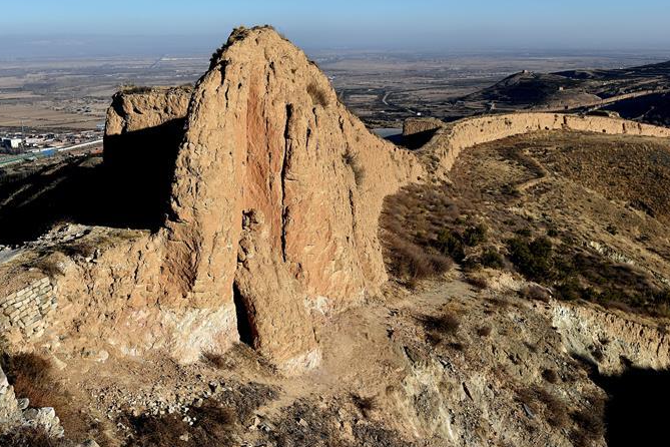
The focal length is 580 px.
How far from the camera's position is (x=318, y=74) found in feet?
55.6

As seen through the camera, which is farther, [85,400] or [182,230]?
[182,230]

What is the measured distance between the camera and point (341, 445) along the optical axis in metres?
10.4

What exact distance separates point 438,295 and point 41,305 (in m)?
10.5

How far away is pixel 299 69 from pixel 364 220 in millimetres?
4507

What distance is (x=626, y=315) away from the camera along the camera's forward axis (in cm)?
1791

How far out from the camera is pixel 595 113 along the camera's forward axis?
58945 mm

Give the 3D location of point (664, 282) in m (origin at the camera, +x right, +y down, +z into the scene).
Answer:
(11.95, 2.11, 20.95)

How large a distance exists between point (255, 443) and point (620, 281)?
15.5 metres

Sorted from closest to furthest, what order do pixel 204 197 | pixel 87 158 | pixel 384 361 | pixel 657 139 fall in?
pixel 204 197, pixel 384 361, pixel 87 158, pixel 657 139

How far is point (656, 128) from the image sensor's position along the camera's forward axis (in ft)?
154

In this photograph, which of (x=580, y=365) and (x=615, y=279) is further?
(x=615, y=279)

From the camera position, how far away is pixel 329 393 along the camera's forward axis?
1158 centimetres

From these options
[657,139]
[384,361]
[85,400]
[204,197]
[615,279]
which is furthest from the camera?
[657,139]

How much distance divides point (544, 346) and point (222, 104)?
10.8 meters

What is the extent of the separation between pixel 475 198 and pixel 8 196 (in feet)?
63.9

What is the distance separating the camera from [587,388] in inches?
604

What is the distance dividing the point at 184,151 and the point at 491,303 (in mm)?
10110

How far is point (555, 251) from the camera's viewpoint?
21.8 metres

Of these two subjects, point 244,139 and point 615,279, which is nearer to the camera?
point 244,139

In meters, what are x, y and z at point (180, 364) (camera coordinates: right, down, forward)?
(-2.75, 2.50, 10.44)

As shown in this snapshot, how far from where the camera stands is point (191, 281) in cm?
1065

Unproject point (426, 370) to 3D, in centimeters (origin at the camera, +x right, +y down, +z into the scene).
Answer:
(205, 328, 1311)
